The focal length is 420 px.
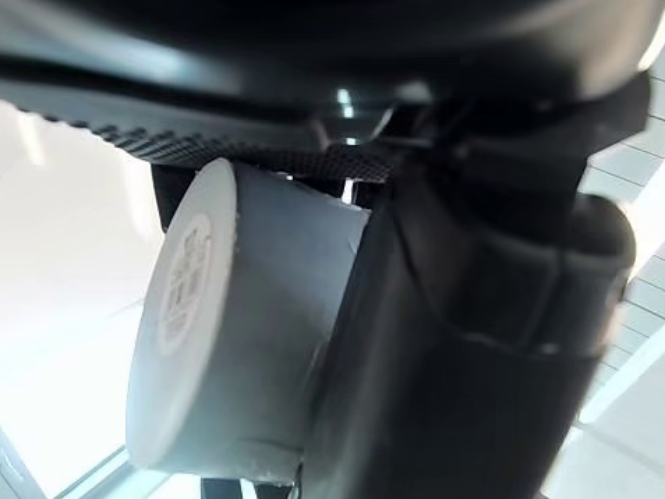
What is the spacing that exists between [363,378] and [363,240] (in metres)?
0.021

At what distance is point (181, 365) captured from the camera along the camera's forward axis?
7.6 centimetres

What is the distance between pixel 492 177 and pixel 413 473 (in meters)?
0.042

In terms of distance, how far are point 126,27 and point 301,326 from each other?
5.2 cm

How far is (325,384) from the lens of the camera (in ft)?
0.236

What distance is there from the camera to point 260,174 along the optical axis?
0.293ft

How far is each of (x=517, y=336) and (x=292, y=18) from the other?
0.044 metres

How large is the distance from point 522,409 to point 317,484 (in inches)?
1.40

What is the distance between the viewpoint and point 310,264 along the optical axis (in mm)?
81

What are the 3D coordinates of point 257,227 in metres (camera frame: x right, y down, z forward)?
(-0.014, -0.004, 0.079)

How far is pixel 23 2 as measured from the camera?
4.4cm

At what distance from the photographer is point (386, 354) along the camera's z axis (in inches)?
2.20

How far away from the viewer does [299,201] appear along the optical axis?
0.088m

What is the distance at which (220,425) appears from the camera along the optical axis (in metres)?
0.075

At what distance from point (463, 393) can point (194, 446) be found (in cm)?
5.0

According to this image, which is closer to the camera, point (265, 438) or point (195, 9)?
point (195, 9)

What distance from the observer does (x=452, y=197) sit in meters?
0.052

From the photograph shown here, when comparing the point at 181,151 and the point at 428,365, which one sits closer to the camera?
the point at 428,365

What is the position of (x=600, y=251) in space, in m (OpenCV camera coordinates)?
(0.032, 0.000, 0.051)

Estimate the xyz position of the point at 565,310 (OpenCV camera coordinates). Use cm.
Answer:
(2.8, 0.7, 5.1)
